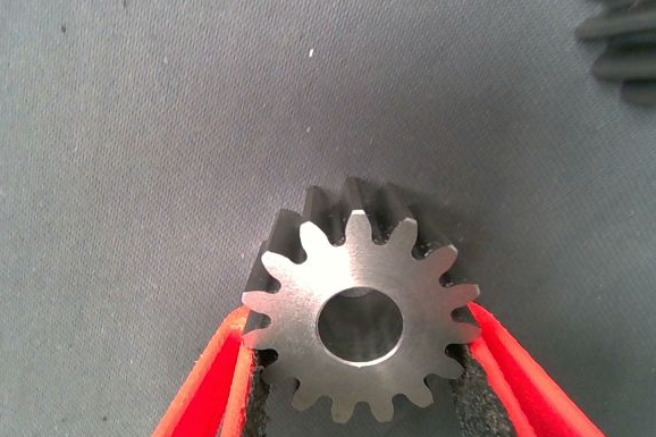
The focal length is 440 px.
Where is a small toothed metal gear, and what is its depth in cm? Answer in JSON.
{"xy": [361, 311], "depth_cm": 9.1}
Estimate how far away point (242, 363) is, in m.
0.076
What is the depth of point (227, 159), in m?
0.095
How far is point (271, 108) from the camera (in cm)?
9.2
